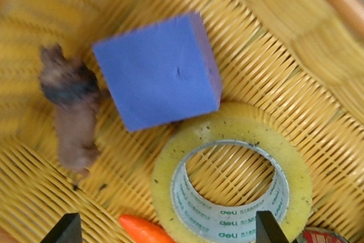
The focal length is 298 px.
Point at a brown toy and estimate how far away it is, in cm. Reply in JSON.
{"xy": [70, 107], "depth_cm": 20.0}
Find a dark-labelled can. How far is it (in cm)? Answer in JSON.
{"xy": [326, 242], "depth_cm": 23.0}
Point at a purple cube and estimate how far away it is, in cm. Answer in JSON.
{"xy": [157, 69], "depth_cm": 17.7}
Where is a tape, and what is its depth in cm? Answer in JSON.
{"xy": [296, 187], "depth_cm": 19.1}
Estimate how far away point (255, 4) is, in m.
0.194
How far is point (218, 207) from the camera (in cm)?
25.3
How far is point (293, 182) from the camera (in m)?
0.190
